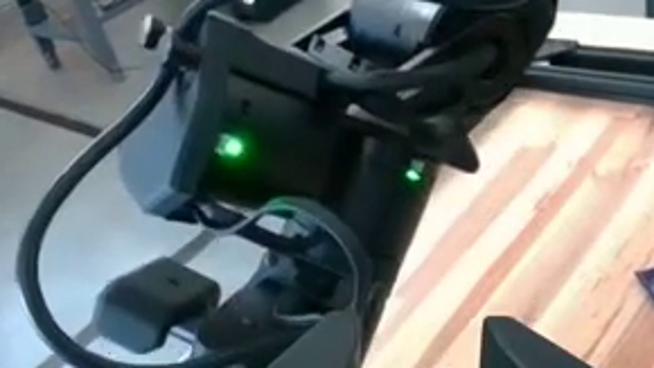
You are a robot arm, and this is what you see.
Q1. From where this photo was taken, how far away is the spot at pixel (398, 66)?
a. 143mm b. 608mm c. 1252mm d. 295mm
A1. d

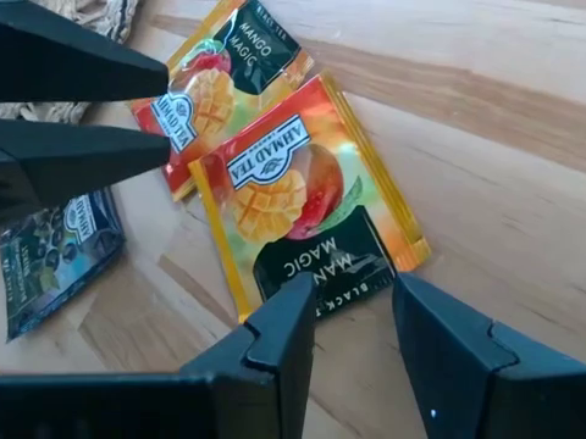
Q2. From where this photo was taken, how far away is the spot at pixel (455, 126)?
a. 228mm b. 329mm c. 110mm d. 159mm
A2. c

